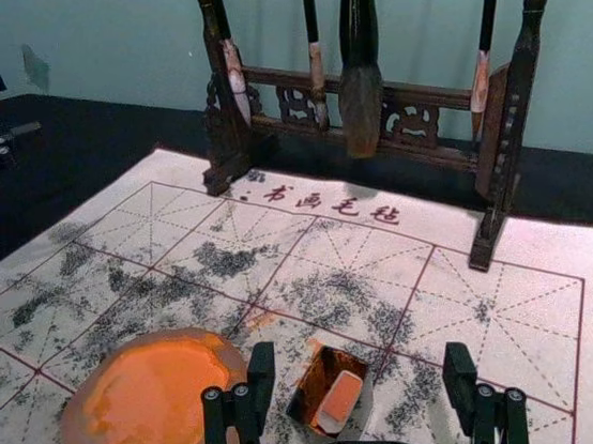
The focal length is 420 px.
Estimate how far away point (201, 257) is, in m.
0.338
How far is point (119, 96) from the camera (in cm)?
62.1
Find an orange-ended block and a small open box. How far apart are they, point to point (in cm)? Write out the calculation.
Orange-ended block: pixel (339, 397), depth ≈ 16.2 cm
Small open box: pixel (312, 388), depth ≈ 20.0 cm
Difference in the image plane ≈ 1.8 cm
Depth difference = 20.0 - 16.2 = 3.8 cm
Total distance = √(difference in the image plane² + depth difference²) = √(1.8² + 3.8²) = 4.2 cm
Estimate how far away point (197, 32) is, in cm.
49.8
